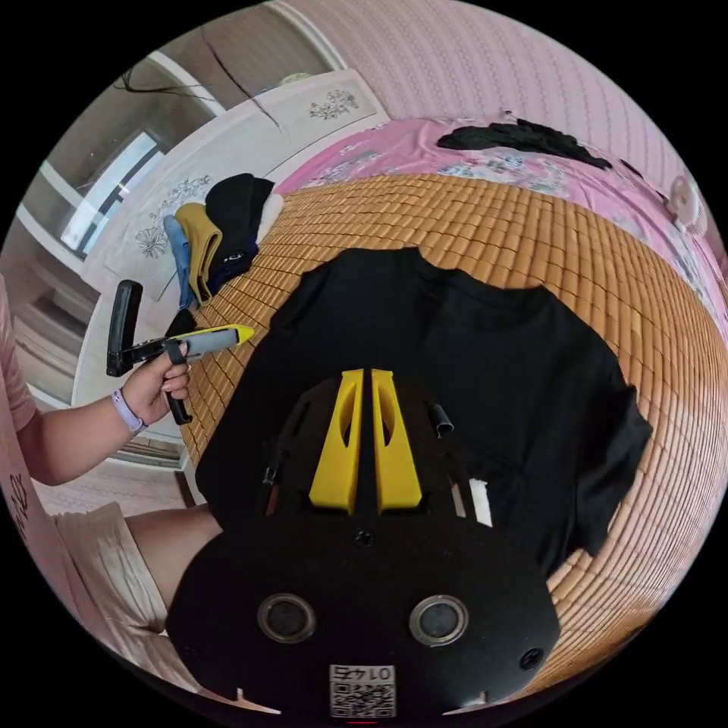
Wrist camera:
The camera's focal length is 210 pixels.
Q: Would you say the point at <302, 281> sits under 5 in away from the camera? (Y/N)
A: N
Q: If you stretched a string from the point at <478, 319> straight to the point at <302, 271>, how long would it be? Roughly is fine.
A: 13 in
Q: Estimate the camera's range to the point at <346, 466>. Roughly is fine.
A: 3 in
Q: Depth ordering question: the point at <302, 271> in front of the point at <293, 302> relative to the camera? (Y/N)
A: N
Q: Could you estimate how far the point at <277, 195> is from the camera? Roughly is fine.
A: 21 in
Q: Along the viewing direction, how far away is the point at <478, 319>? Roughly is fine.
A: 9 in
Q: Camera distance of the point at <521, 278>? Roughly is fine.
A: 9 in
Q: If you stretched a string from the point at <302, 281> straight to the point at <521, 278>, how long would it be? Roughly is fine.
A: 13 in
